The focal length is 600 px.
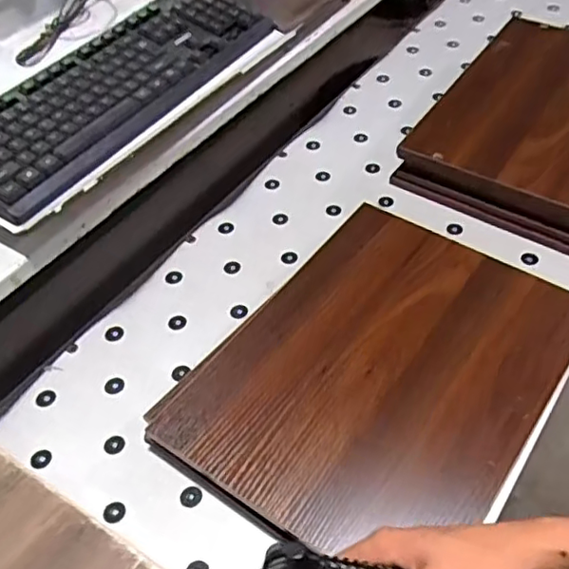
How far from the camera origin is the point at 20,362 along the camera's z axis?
1053 mm

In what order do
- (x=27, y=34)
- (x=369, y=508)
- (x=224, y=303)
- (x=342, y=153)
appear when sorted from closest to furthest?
1. (x=369, y=508)
2. (x=224, y=303)
3. (x=27, y=34)
4. (x=342, y=153)

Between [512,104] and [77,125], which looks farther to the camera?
[512,104]

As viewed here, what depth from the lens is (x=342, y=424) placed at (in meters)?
0.56

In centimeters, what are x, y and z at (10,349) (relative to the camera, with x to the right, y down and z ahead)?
(-45.6, 11.2, 104.4)

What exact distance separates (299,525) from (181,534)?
11.5 centimetres

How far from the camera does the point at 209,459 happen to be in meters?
0.54

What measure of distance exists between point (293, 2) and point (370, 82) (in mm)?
181

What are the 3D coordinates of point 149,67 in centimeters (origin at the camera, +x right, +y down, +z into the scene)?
(-14.9, -23.9, 72.1)

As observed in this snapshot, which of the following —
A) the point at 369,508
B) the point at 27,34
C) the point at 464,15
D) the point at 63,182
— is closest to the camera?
the point at 369,508

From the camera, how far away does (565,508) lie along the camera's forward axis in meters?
1.44

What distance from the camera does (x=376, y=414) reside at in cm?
56.4

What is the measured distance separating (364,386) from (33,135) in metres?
0.41

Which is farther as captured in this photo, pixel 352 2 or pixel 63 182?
pixel 352 2

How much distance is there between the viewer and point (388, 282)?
0.67 meters

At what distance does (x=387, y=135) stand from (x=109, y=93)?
407 millimetres

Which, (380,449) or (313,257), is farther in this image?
(313,257)

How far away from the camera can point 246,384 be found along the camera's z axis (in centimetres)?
59.2

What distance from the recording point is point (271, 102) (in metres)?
1.25

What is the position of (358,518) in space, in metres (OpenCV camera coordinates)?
(0.064, 0.202, 0.498)

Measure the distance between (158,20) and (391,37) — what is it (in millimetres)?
858

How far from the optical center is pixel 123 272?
3.748 feet

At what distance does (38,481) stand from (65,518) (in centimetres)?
5.0
